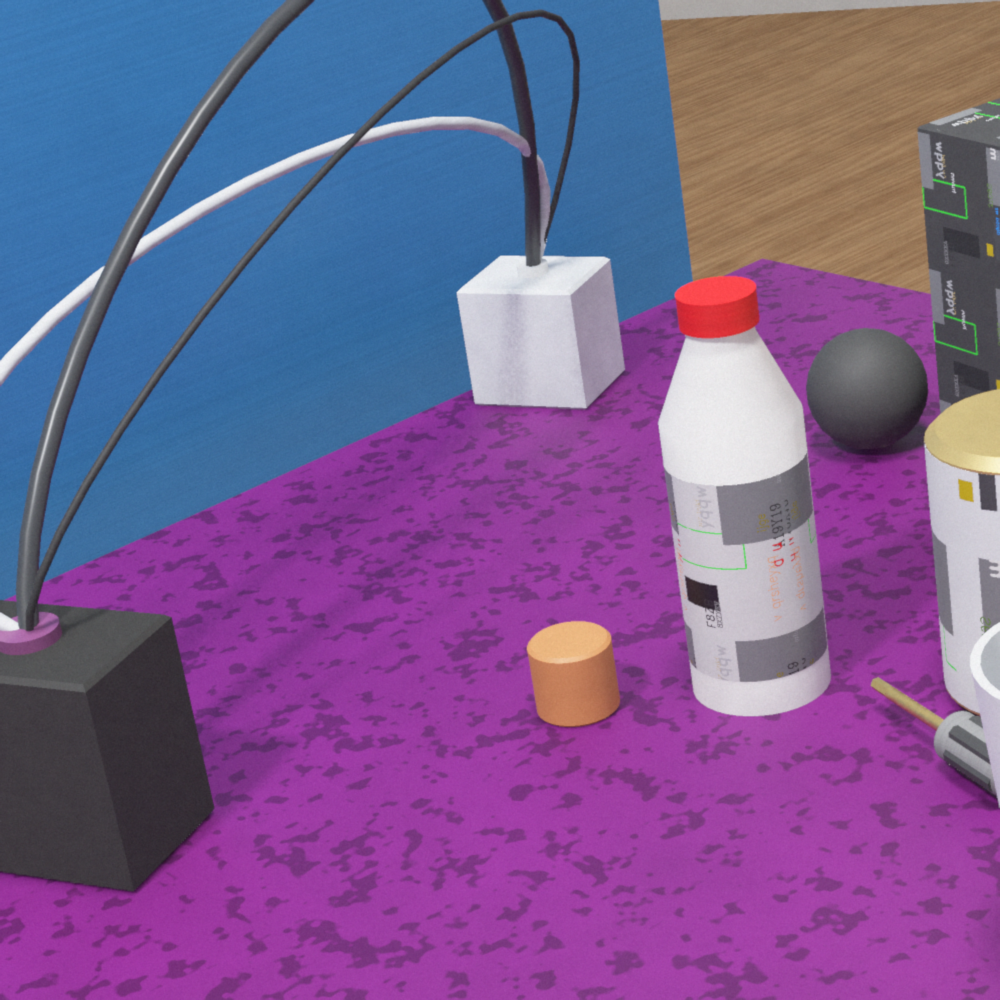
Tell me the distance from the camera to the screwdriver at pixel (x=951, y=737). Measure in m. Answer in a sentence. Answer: The screwdriver at pixel (x=951, y=737) sits about 0.893 meters away.
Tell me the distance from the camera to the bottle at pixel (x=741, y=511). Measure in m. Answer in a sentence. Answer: The bottle at pixel (x=741, y=511) sits about 0.926 meters away.
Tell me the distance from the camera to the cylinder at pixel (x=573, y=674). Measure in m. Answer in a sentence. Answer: The cylinder at pixel (x=573, y=674) sits about 0.964 meters away.
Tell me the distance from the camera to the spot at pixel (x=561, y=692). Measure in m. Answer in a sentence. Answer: The spot at pixel (x=561, y=692) sits about 0.968 meters away.
